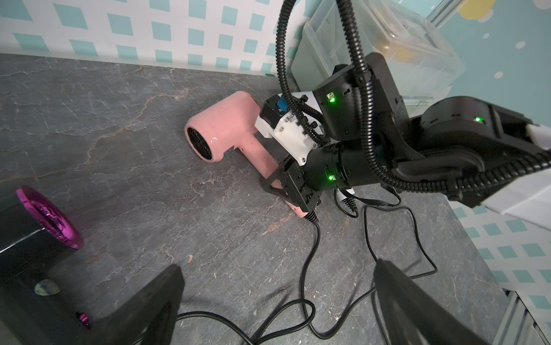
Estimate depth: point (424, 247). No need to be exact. roughly 46 centimeters
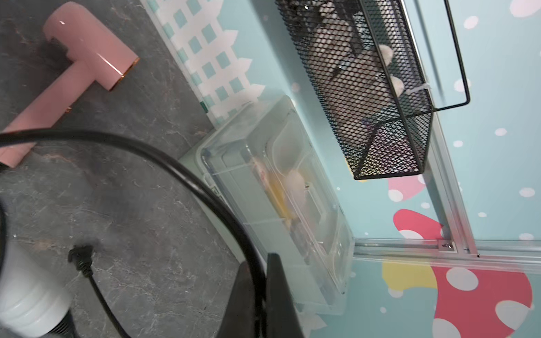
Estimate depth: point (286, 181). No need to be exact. roughly 41 centimeters
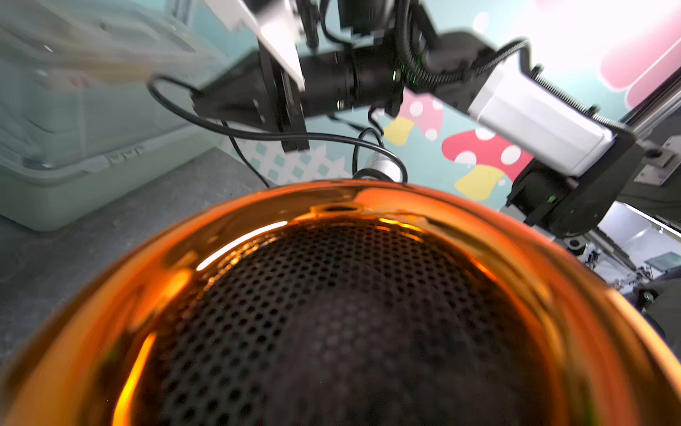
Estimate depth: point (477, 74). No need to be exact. roughly 23 centimeters
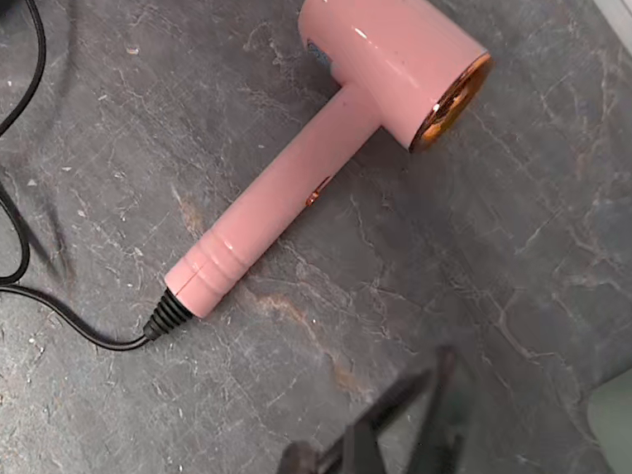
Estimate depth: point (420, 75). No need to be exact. roughly 31 centimeters
